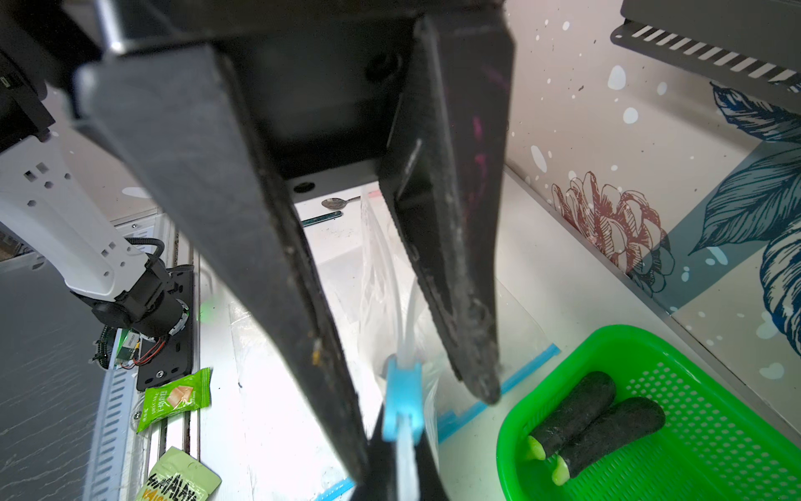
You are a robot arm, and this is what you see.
For the blue slider seen at (403, 399), give the up-or-down offset from the gripper's boresight in the wrist image. Use mm.
=> up by 18
